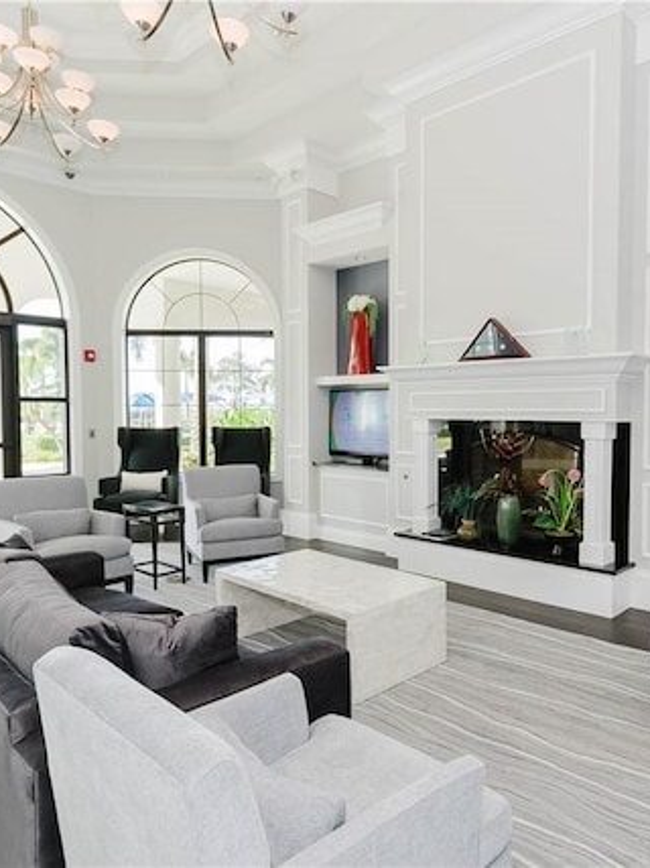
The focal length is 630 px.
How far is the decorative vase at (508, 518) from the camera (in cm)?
459.8
